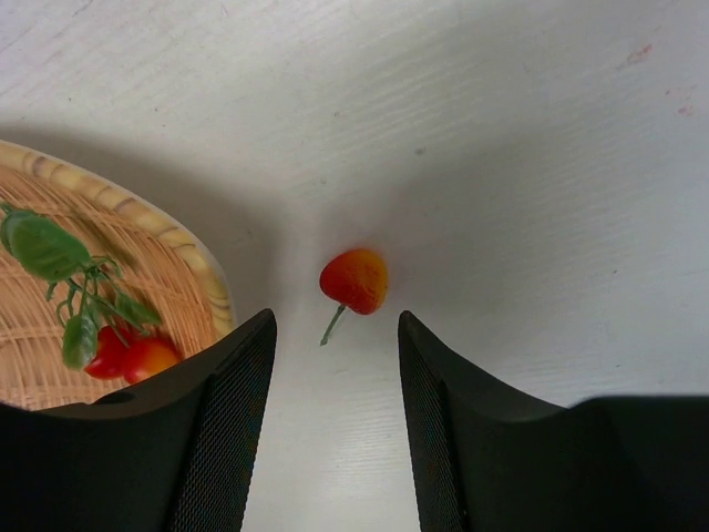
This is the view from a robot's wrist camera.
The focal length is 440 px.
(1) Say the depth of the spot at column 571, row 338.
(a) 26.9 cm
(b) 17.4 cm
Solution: b
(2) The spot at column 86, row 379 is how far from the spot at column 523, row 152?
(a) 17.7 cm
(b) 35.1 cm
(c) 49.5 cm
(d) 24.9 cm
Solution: d
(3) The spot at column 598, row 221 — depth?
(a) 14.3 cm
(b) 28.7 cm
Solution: a
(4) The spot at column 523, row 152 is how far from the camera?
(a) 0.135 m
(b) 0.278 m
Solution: a
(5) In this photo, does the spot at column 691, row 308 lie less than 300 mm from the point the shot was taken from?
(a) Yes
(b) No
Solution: a
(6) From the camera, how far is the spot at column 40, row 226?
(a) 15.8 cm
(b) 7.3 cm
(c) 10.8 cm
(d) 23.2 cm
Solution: a
